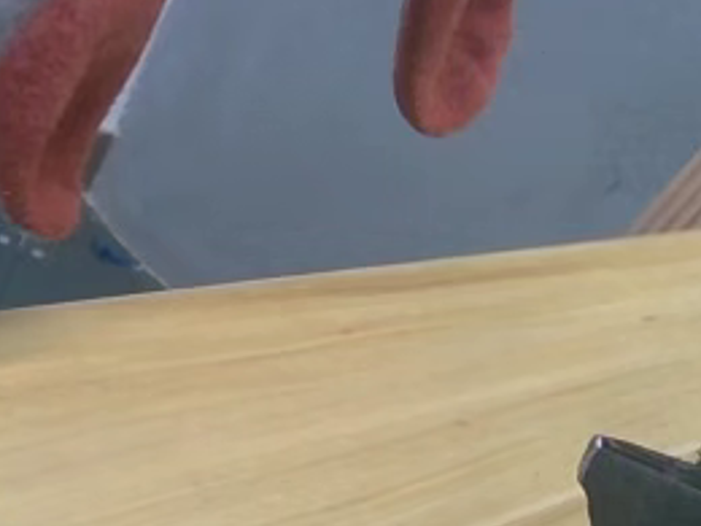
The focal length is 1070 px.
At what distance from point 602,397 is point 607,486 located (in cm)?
28.7

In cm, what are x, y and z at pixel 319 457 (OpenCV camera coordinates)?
(-0.9, 5.5, 30.3)

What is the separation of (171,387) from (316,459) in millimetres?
46

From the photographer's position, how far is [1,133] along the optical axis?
0.221 meters

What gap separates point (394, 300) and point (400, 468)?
0.073 metres

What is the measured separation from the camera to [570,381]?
38.5 cm

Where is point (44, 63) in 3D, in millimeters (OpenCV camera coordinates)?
(-63, -41, 215)

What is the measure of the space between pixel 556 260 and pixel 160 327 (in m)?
0.193

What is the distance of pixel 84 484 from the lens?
0.259m

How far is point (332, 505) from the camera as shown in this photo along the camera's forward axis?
0.961 ft

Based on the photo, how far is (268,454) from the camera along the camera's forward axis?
29.5 centimetres

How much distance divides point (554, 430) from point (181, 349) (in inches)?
5.16

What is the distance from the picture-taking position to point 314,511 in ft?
0.946

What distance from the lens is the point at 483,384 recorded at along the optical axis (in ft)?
1.184

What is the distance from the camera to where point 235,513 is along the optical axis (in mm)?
275

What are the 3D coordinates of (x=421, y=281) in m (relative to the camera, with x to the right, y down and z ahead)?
(0.024, 0.007, 0.387)

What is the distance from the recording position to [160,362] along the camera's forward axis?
0.982 feet
